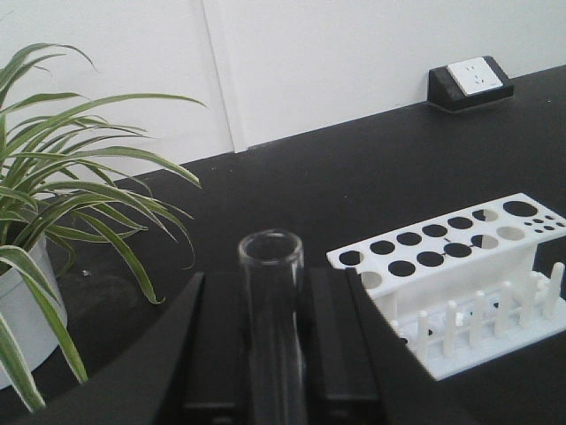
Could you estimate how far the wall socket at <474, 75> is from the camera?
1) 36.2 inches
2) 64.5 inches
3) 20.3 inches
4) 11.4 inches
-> 1
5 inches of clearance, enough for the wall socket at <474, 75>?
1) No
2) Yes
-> 2
